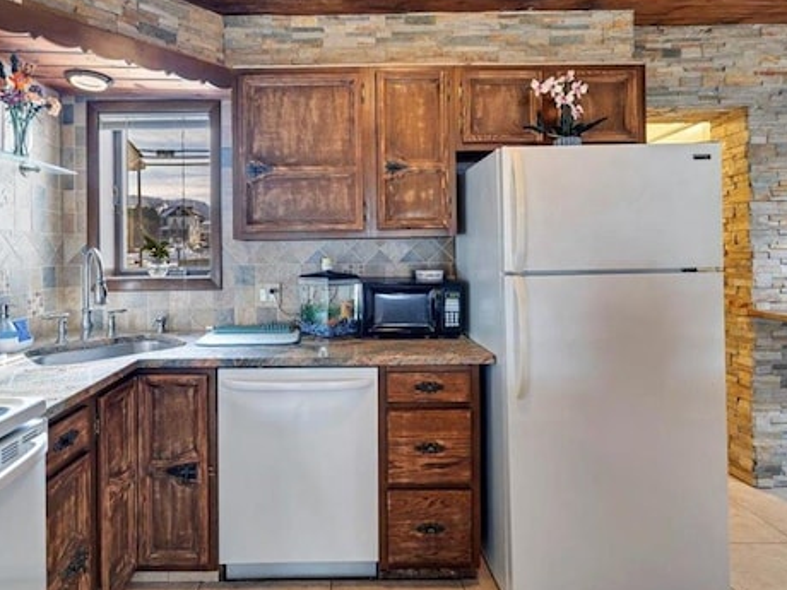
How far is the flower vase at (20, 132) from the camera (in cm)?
221.9
